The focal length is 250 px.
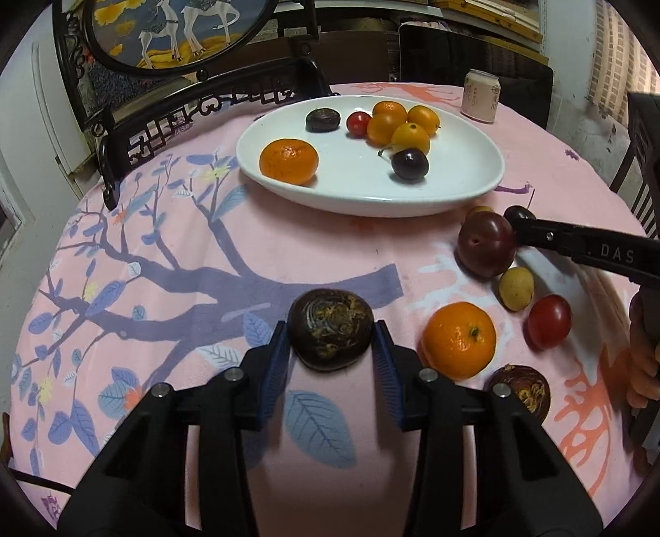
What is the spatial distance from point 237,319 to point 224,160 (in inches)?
8.10

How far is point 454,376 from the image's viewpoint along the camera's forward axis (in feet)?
0.301

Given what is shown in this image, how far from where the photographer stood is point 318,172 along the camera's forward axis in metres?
0.214

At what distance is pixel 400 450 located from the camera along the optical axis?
87mm

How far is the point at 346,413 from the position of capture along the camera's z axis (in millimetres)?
101

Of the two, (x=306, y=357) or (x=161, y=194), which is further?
(x=161, y=194)

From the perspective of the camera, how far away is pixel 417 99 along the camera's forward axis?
38.8cm

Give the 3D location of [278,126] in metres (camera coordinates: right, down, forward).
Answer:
(-0.059, -0.156, 0.259)

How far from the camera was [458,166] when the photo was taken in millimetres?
215

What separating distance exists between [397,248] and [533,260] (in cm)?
11.3

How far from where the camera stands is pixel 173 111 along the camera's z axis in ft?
0.907

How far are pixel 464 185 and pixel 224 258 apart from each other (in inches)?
7.89

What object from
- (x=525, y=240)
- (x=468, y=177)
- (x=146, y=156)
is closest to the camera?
(x=525, y=240)

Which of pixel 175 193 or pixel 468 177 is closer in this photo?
pixel 468 177

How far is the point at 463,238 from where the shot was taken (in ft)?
0.455

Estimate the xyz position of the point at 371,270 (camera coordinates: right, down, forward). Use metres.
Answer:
(0.025, 0.005, 0.150)

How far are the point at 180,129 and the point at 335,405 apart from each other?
41.9 centimetres

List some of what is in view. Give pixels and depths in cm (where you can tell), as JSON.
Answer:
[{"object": "cherry tomato", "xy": [549, 322]}, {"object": "longan", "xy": [515, 288], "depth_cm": 11.7}, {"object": "dark brown water chestnut", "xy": [330, 327]}, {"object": "dark carved screen stand", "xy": [165, 111], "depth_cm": 26.8}, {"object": "white oval plate", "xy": [474, 181], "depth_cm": 18.7}, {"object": "plum", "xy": [487, 244], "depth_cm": 12.4}]
